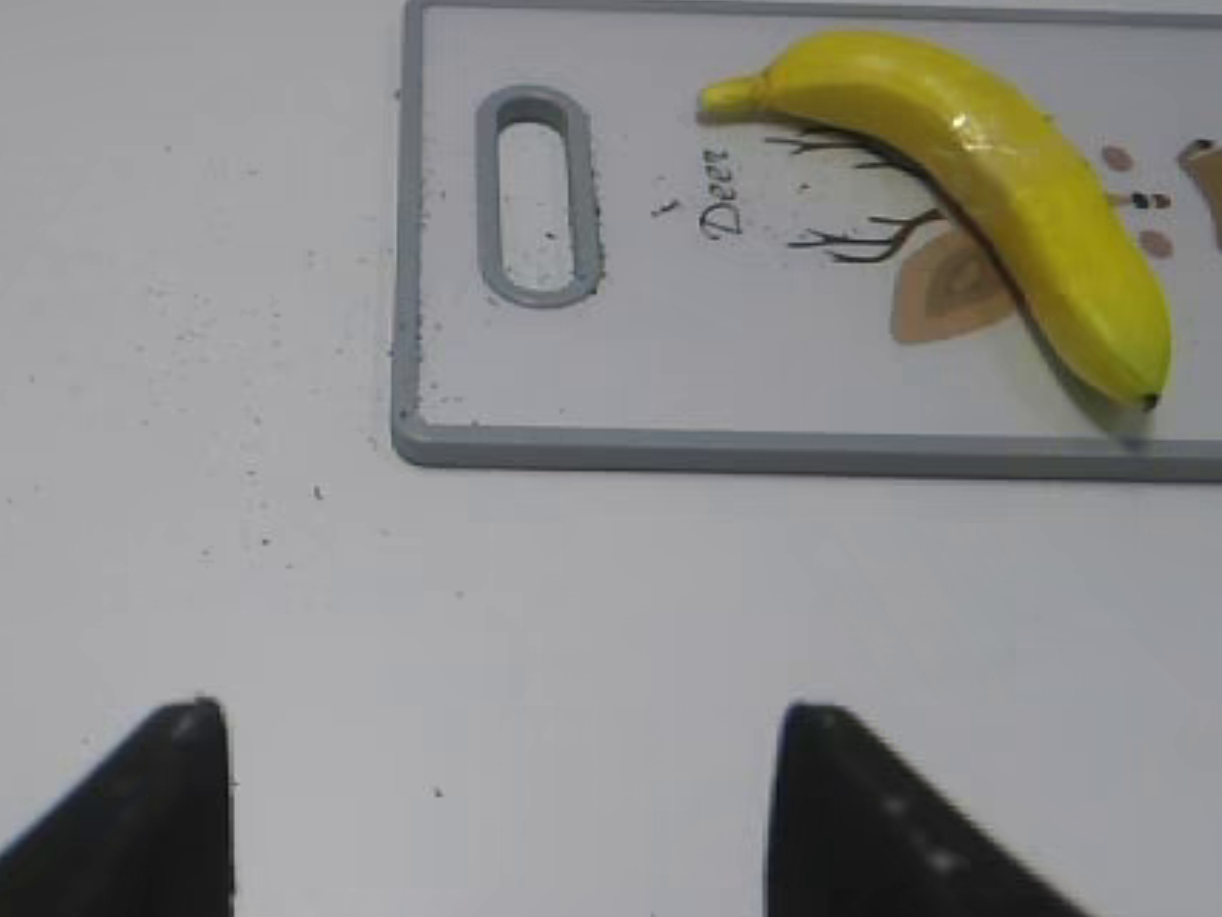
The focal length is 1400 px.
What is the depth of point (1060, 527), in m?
0.41
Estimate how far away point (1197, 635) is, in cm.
38.8
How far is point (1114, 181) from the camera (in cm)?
49.8
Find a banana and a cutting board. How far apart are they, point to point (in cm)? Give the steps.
Banana: pixel (992, 149), depth ≈ 46.1 cm
Cutting board: pixel (643, 284), depth ≈ 46.4 cm
Difference in the image plane ≈ 12.1 cm
Depth difference = 46.4 − 46.1 = 0.3 cm
Distance = √(difference in the image plane² + depth difference²) = √(12.1² + 0.3²) = 12.1 cm
